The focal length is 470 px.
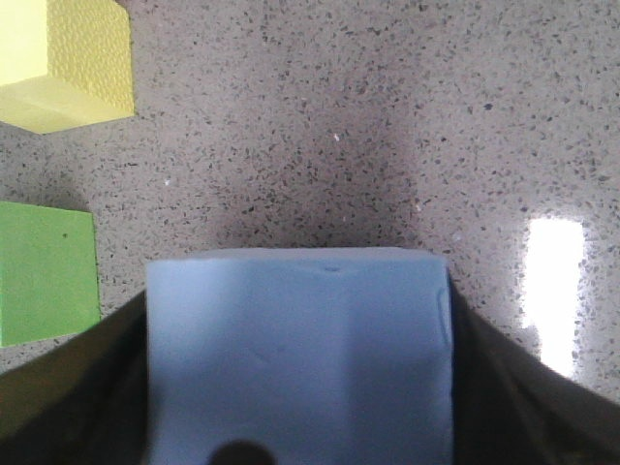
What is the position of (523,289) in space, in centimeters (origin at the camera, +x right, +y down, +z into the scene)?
(8.8, 3.2, 19.8)

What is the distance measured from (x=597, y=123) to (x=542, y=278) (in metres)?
0.068

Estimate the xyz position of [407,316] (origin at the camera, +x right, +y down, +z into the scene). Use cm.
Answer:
(1.8, 2.0, 8.9)

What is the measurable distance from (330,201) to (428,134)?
0.178 ft

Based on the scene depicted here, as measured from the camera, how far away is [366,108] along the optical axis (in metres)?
0.224

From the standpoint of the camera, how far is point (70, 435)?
6.9 cm

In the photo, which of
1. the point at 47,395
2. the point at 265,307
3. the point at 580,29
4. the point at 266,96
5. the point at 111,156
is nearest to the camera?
the point at 47,395

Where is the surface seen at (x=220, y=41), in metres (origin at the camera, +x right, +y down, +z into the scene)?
(-0.047, -0.089, 0.250)

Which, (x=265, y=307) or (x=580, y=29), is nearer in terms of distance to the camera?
(x=265, y=307)

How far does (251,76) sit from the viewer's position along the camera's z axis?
0.242 m

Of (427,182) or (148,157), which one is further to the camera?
(148,157)

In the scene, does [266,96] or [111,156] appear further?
[111,156]

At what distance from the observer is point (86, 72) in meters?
0.226

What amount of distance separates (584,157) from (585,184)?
0.037 ft

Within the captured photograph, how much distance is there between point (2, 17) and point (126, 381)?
19.9cm

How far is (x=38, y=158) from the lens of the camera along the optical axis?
273 mm

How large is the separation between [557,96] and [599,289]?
8.1 centimetres

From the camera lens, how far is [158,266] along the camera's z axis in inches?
3.53

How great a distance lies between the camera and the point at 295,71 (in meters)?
0.236

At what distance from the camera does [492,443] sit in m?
0.081

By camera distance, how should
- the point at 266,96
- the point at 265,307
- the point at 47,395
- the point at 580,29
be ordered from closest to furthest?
the point at 47,395
the point at 265,307
the point at 580,29
the point at 266,96

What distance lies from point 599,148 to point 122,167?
0.228 m

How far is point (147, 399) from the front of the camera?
3.61 inches
